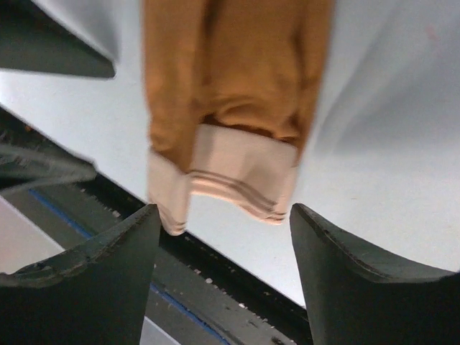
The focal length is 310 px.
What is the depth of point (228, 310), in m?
0.253
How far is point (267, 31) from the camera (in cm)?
11.3
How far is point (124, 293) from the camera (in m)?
0.092
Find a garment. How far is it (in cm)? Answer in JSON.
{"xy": [235, 50], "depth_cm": 12.4}
